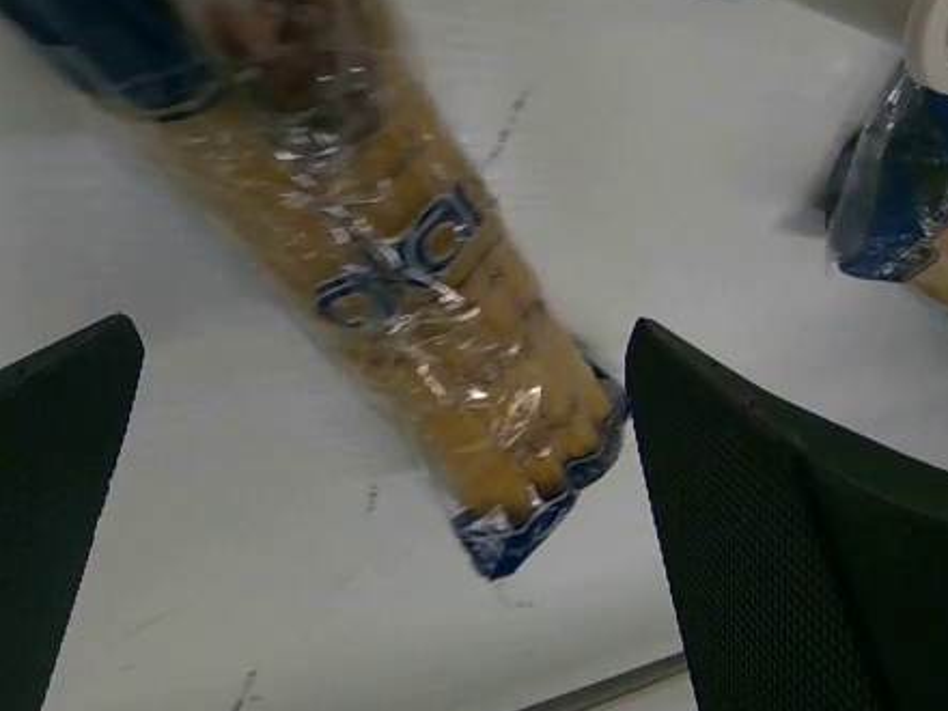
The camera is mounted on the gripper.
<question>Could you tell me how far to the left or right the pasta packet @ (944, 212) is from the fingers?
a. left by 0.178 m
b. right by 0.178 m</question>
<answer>b</answer>
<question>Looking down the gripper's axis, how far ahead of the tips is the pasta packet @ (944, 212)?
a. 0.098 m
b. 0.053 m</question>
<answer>a</answer>
